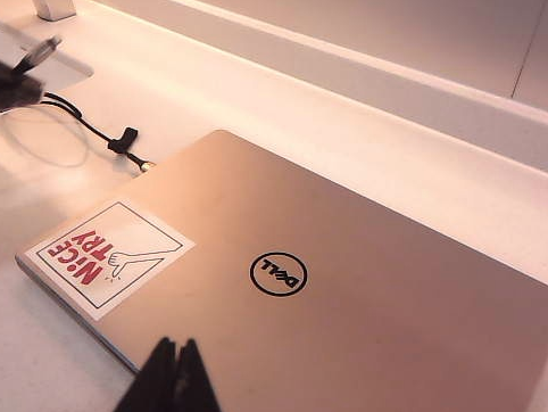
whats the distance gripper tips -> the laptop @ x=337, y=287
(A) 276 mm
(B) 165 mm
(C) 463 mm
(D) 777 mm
A

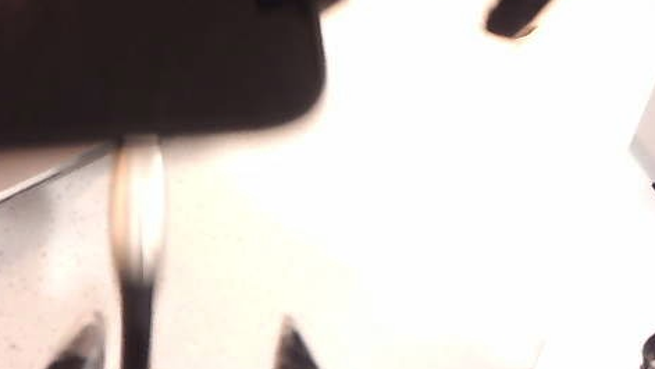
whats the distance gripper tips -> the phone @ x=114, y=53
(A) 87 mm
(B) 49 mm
B

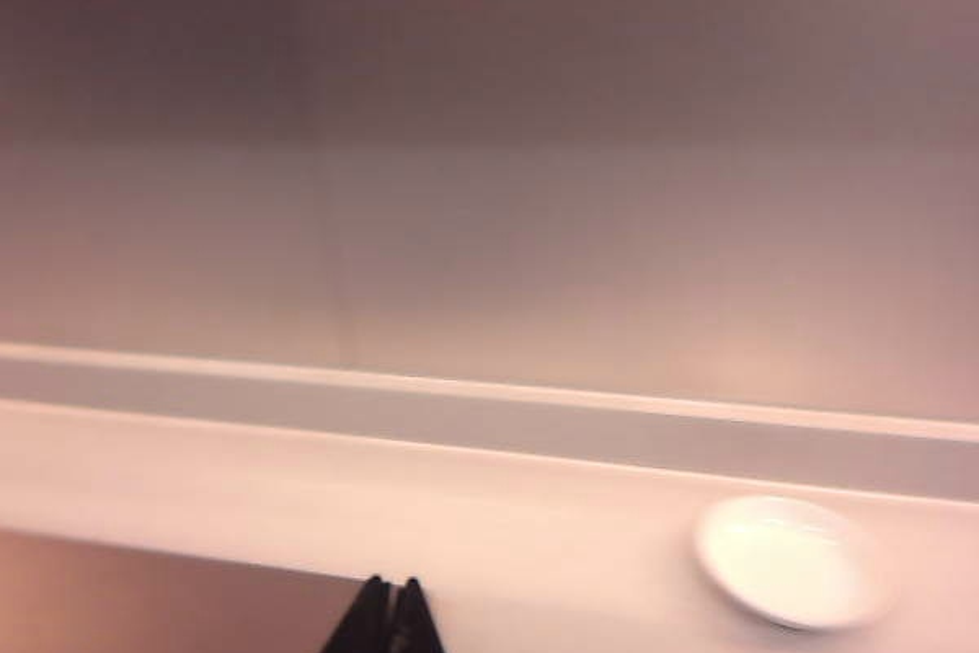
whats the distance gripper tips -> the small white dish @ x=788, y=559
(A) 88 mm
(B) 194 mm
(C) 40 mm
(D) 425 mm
D

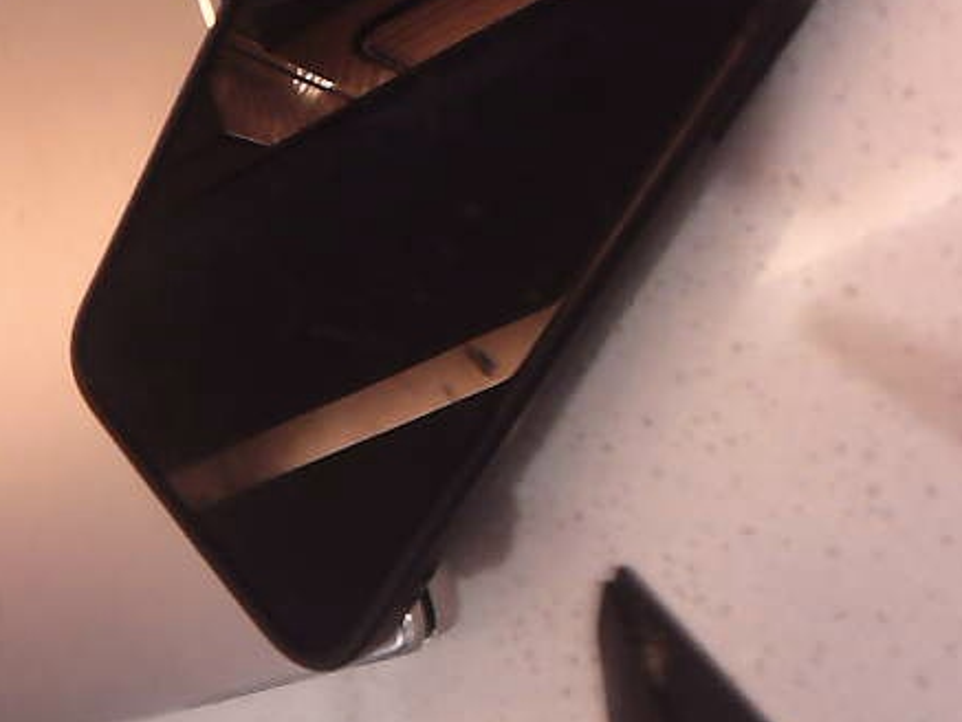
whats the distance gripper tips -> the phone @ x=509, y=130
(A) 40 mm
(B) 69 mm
B

